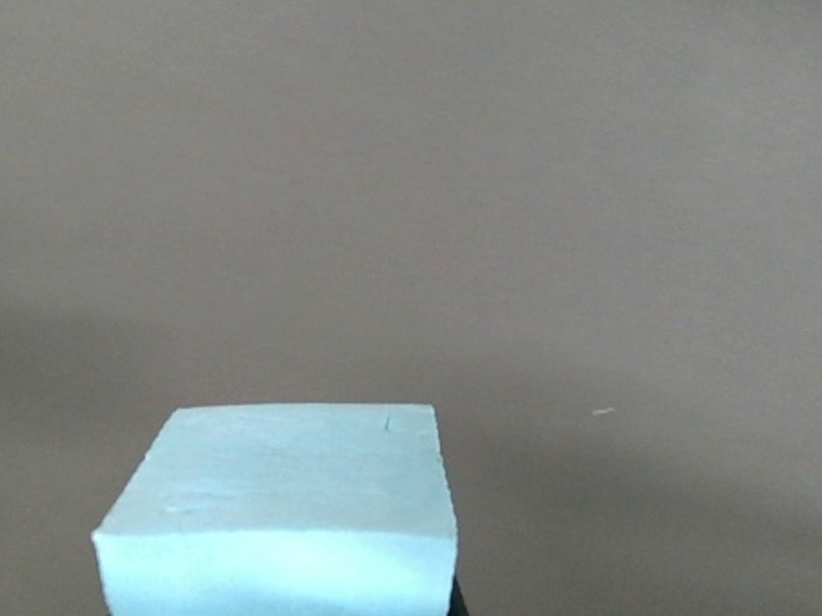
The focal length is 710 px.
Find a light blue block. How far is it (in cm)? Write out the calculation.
Location: (275, 547)
Edges: (106, 596), (448, 596)
Apparent size = 448 − 106 = 342 px
Real size ≈ 5.8 cm
Depth = focal length × real size ÷ apparent size = 710 × 5.8 ÷ 342 = 12.0 cm
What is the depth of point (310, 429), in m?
0.148
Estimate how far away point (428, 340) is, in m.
0.394
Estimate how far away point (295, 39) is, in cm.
34.8
